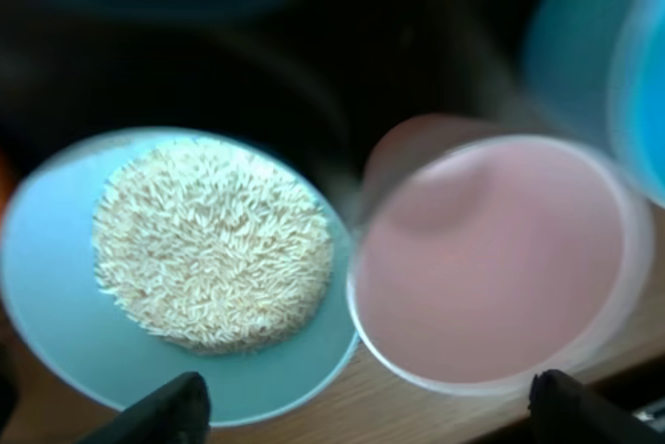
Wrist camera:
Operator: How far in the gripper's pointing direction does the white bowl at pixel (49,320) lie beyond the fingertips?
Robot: About 6.3 centimetres, forward only.
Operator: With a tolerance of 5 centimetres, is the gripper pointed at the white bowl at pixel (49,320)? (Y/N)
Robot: N.
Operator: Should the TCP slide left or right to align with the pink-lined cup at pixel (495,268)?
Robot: right
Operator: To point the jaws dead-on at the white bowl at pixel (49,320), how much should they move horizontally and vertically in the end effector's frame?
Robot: Move 12.3 centimetres to the left and 2.7 centimetres down.
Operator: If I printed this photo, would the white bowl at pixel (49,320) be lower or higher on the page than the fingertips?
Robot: The white bowl at pixel (49,320) is higher in the photo.
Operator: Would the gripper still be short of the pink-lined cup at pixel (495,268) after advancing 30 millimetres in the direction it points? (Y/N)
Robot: Y.
